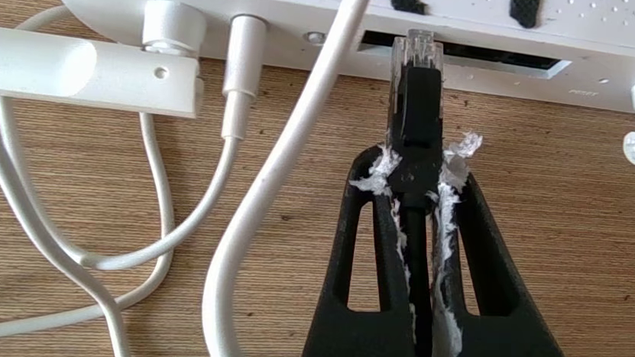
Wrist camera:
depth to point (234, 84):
12.3 cm.
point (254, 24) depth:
12.7 cm.
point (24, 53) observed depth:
11.9 cm.
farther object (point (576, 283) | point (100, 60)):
Point (576, 283).
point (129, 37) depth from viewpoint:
14.5 cm.
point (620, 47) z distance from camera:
12.7 cm.
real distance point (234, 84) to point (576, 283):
12.0 cm.
